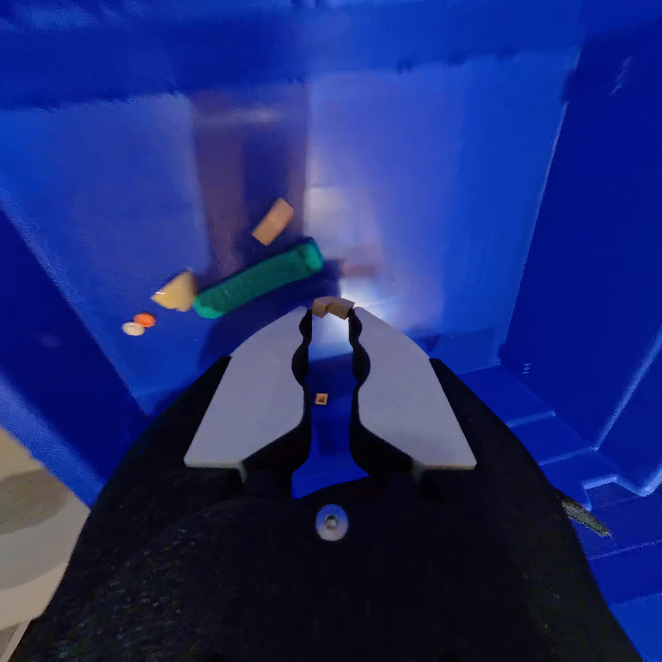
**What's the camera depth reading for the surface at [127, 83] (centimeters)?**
From the viewpoint of this photo, the surface at [127, 83] is 9.6cm away.

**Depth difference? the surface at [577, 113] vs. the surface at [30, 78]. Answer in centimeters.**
Measured from the camera, the surface at [577, 113] sits behind the surface at [30, 78] by 4.9cm.

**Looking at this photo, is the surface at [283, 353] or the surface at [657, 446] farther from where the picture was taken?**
Seen from the camera, of the surface at [283, 353] and the surface at [657, 446] the further one is the surface at [657, 446].

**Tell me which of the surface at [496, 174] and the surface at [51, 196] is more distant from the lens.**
Of the surface at [496, 174] and the surface at [51, 196], the one with the larger depth is the surface at [496, 174].

